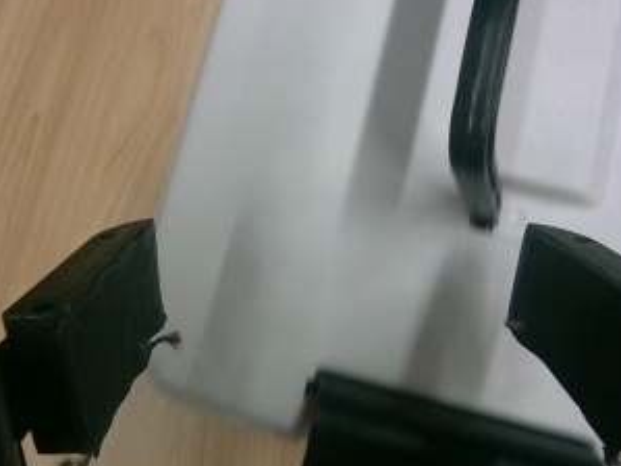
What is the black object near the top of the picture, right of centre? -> It is a black handle.
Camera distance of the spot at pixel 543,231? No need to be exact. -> 9 centimeters
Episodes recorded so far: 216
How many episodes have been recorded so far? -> 216 episodes
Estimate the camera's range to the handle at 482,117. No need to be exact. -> 8 centimeters
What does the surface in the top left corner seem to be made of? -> It seems to be made of wood, or something with a wood-grain finish.
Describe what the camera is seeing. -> A pale grey or white panel with rounded corners lies on a wood-grain surface, and a black handle is attached to it near the upper right. Dark gripper fingers show at the left and right edges, and another dark piece is at the bottom. The picture is a little blurry.
